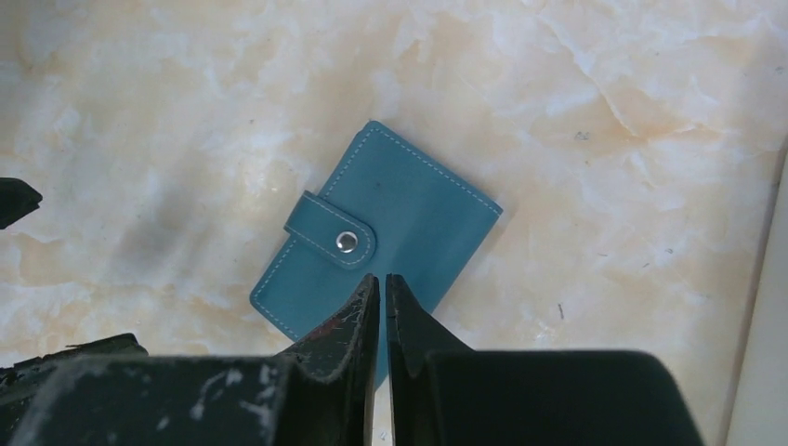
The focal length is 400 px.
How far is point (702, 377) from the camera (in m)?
0.180
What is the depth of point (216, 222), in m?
0.210
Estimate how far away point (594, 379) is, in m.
0.033
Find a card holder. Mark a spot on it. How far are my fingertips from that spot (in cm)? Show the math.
Where the fingertips would meet: pixel (383, 281), depth ≈ 14.9 cm
Card holder: pixel (400, 209), depth ≈ 18.1 cm
Ahead = object depth - fingertip depth = 18.1 - 14.9 = 3.2 cm
Right of the fingertips ≈ 0.6 cm
Down from the fingertips ≈ -2.8 cm
Straight-line distance = sqrt(ahead^2 + right^2 + down^2) = sqrt(3.2^2 + 0.6^2 + (-2.8)^2) = 4.3 cm
